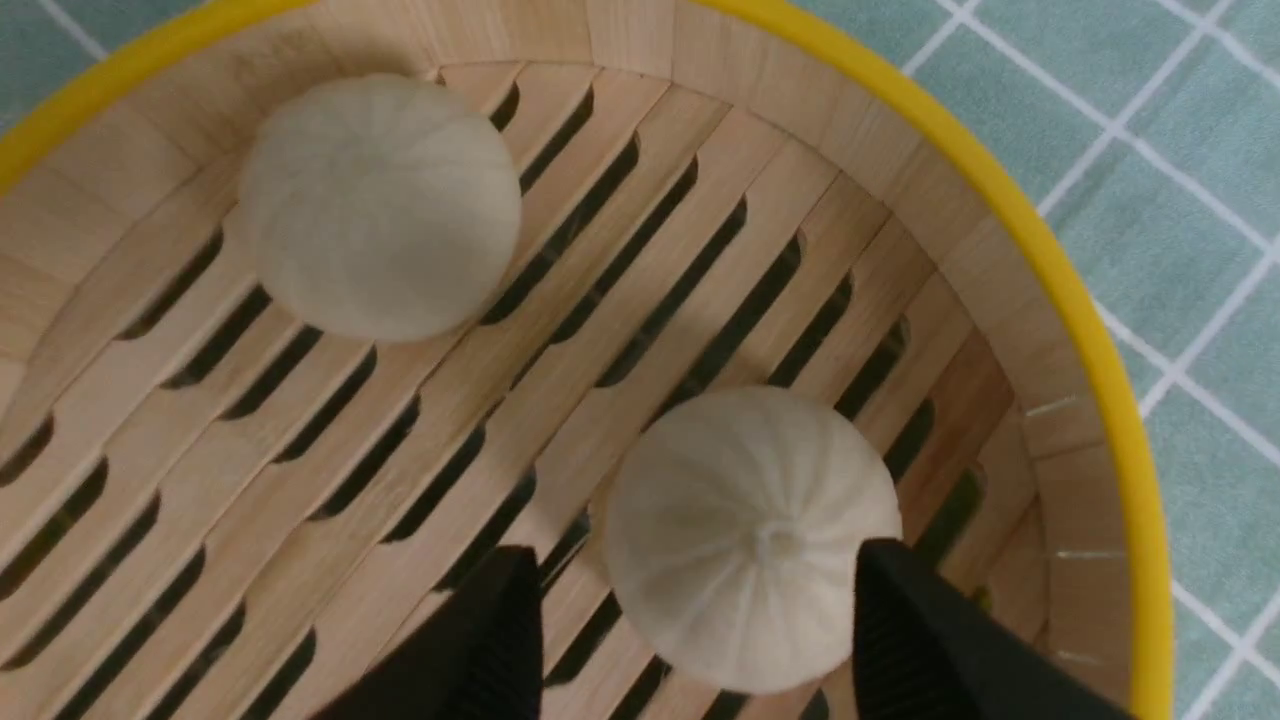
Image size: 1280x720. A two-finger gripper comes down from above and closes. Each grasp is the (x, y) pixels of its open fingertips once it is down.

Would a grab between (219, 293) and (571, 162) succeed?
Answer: Yes

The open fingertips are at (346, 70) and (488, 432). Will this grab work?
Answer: No

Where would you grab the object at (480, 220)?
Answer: [[246, 345], [555, 133]]

